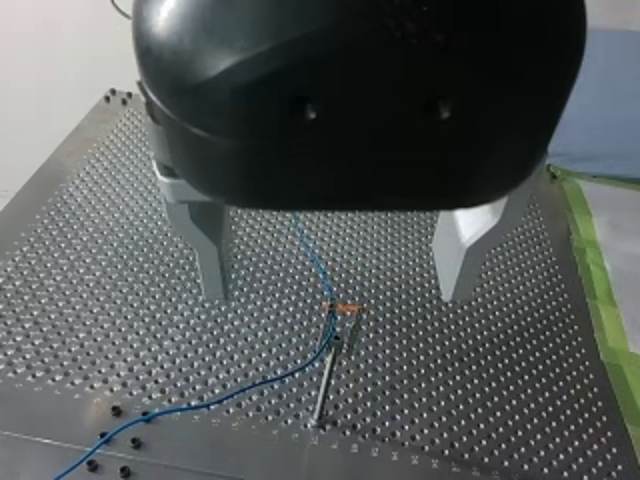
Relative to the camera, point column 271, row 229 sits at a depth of 85.6 centimetres.
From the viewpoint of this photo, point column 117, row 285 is 72.4 centimetres away.
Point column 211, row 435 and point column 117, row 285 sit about 24.0 centimetres from each other.
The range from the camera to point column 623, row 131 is 120.2 centimetres.
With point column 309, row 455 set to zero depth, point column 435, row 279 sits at 24.0 centimetres.
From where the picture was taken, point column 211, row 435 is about 58.2 centimetres away.
